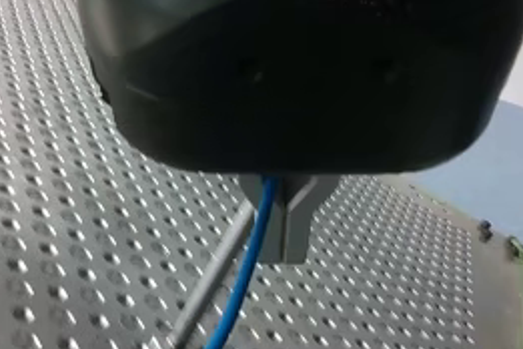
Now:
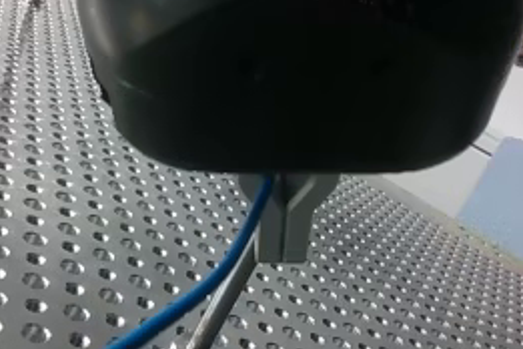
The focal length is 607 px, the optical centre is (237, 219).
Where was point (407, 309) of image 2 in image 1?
[364, 278]
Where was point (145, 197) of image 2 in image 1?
[112, 186]
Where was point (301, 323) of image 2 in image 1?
[269, 304]
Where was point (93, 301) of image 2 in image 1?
[76, 303]
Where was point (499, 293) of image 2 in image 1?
[447, 252]
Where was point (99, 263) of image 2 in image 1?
[77, 263]
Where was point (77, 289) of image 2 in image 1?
[58, 292]
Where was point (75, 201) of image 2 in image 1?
[46, 198]
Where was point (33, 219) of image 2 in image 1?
[8, 222]
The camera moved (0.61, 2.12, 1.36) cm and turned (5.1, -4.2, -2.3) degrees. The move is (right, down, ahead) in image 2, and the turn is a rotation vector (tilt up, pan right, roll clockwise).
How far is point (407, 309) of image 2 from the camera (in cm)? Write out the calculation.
Same point in image 1: (364, 278)
Lens distortion: small
Corrected for the turn = (364, 278) rotated by (-5.1, 4.2, 2.3) degrees = (410, 341)
Shift in y = 341 − 309 = 32 px
Pixels from centre = 341 − 219 = 122 px
Depth = (focal length × move down − pixels from centre × move ahead) ÷ shift = (607 × 2.12 − 122 × 1.36) ÷ 32 = (1286.84 − 165.92) ÷ 32 = 1120.92 ÷ 32 = 35.0 cm
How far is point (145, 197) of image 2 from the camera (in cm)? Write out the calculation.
Same point in image 1: (112, 186)
Lens distortion: small
Corrected for the turn = (112, 186) rotated by (-5.1, 4.2, 2.3) degrees = (158, 236)
Shift in y = 236 − 197 = 39 px
Pixels from centre = 236 − 219 = 17 px
Depth = (focal length × move down − pixels from centre × move ahead) ÷ shift = (607 × 2.12 − 17 × 1.36) ÷ 39 = (1286.84 − 23.12) ÷ 39 = 1263.72 ÷ 39 = 32.4 cm
